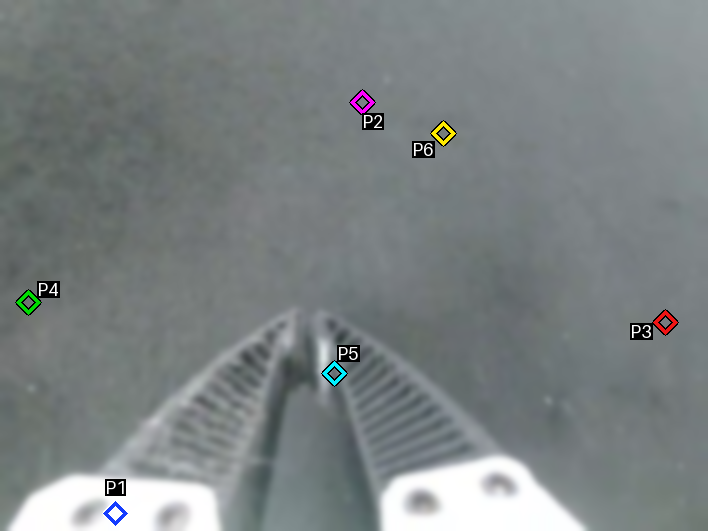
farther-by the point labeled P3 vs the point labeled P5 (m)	0.09
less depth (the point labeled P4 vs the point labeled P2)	point labeled P4
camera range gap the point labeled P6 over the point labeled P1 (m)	0.14
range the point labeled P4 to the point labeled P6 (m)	0.16
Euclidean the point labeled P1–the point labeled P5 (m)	0.05
